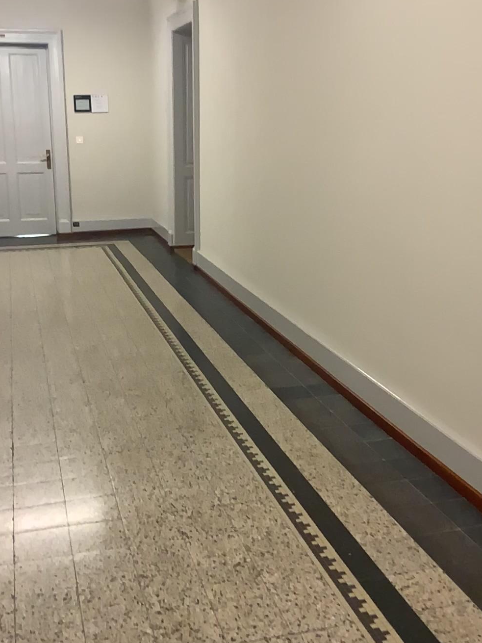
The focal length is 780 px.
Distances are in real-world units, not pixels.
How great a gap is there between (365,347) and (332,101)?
1358 millimetres

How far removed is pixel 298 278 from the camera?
4977 millimetres

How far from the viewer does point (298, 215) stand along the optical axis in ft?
16.0

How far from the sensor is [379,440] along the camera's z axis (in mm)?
3712

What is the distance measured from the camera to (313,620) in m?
2.43

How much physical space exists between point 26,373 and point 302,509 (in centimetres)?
213

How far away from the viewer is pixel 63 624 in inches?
94.1

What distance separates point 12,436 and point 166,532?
1.16m

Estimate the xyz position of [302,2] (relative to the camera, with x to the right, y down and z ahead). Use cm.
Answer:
(37, -189, 457)

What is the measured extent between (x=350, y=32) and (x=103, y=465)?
248 cm

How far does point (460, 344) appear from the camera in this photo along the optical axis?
3.24 meters

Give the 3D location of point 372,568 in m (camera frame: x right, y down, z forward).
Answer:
(0.44, 0.83, 2.69)

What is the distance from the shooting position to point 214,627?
7.86ft

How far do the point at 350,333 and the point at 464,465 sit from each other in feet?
4.05

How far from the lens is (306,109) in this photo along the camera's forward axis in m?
4.63

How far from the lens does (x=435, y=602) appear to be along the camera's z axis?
8.25 ft

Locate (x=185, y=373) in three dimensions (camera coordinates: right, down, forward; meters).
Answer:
(-0.33, 0.30, 4.57)
